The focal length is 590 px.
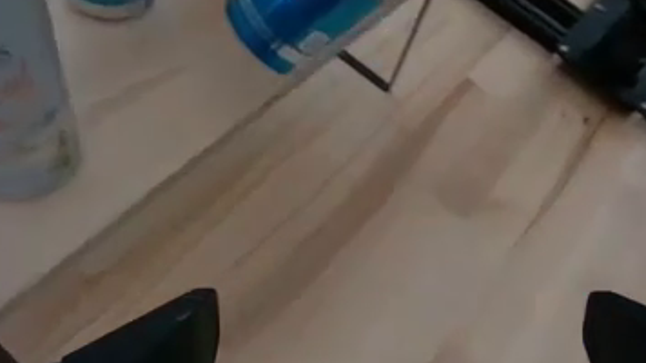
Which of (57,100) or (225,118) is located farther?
(225,118)

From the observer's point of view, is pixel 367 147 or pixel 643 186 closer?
pixel 367 147

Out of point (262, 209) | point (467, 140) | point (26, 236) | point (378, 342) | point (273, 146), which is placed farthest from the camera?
point (467, 140)

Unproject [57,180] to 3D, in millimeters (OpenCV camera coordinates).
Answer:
(-128, 0, 291)

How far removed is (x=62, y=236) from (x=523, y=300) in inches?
14.34

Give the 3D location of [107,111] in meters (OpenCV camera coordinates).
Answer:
(-0.116, -0.037, 0.328)

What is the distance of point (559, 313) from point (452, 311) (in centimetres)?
10.0

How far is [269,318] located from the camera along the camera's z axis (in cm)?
43.3

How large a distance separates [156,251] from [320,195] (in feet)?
0.46

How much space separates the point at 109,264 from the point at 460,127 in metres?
0.34

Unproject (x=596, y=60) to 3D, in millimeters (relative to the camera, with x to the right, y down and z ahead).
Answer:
(303, -134, 643)

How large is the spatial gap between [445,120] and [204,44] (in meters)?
0.28

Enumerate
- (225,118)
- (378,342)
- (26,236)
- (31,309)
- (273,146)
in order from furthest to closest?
(273,146) → (378,342) → (31,309) → (225,118) → (26,236)

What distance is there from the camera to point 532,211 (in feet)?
1.77

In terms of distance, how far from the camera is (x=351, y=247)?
479mm

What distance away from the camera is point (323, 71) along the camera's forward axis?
1.893ft

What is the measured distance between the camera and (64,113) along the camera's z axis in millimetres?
267

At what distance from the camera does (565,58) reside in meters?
0.65

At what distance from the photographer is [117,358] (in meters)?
0.07

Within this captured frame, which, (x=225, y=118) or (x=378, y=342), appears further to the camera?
(x=378, y=342)

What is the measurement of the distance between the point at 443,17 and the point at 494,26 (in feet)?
0.20

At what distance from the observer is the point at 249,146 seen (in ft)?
1.68

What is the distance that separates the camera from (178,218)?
462 mm
